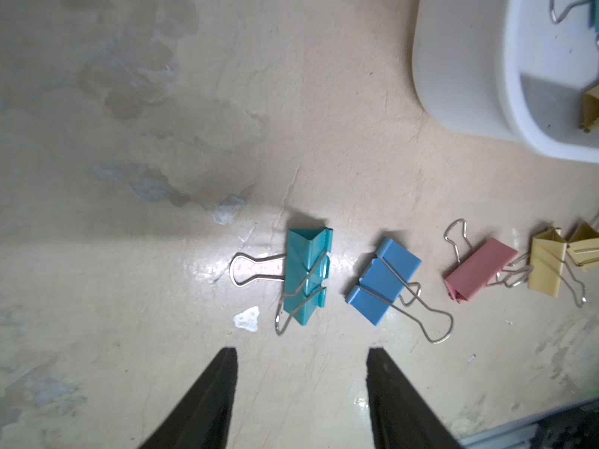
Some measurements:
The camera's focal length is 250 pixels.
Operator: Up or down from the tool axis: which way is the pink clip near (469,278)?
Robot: Down.
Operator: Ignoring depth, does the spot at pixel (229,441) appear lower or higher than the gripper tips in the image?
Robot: Lower.
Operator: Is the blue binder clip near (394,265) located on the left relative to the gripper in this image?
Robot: No.
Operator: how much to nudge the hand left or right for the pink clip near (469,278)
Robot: 0.124 meters to the right.
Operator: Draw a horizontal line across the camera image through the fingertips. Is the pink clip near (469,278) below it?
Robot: No.
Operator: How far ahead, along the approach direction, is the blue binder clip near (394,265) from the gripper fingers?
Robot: 0.069 meters.
